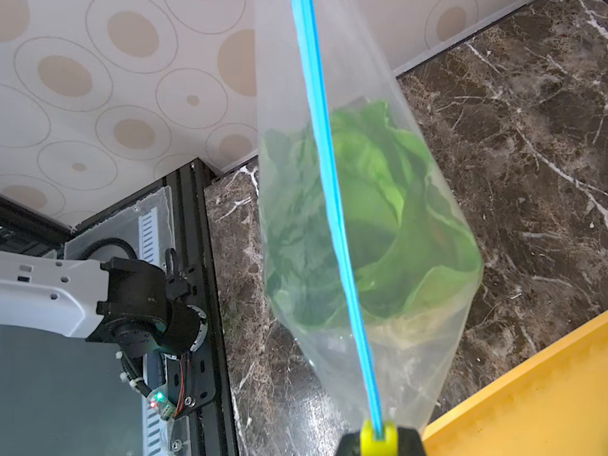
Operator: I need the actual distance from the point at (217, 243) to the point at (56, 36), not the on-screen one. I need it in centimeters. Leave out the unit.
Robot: 31
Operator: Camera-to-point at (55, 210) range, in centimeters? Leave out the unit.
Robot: 76
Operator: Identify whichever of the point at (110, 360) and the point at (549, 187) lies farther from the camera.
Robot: point at (110, 360)
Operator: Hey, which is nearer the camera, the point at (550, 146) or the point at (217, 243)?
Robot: point at (550, 146)
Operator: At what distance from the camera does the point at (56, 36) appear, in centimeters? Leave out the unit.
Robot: 56
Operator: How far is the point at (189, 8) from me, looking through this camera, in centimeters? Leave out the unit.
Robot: 55
